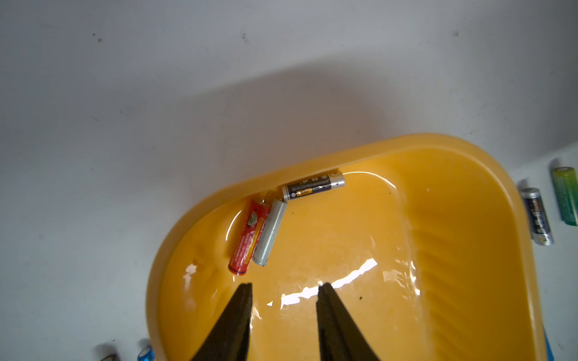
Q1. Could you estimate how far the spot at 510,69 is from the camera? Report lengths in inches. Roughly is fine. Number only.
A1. 6

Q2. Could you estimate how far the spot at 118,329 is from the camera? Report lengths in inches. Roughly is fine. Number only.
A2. 6

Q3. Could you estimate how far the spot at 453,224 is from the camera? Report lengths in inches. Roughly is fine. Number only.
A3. 5

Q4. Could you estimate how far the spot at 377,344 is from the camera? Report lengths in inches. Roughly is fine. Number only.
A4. 6

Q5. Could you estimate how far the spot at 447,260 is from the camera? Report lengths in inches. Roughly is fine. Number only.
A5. 5

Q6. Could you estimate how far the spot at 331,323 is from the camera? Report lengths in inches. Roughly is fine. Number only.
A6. 3

